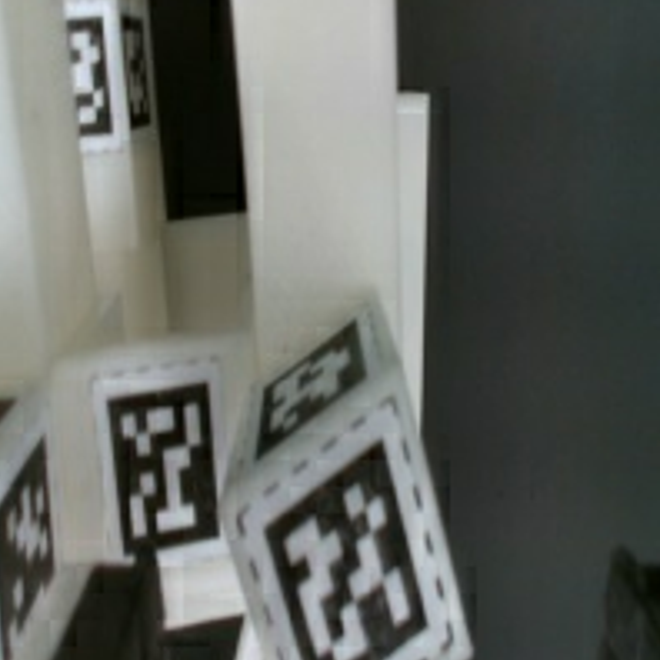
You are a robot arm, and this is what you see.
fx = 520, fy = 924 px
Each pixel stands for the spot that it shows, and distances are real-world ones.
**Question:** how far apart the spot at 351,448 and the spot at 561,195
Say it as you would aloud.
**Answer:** Seventeen centimetres

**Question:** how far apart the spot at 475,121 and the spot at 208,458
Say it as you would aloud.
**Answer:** Fourteen centimetres

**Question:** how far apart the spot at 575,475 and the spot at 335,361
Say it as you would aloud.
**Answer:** Eighteen centimetres

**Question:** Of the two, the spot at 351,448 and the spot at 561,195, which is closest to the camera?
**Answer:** The spot at 351,448

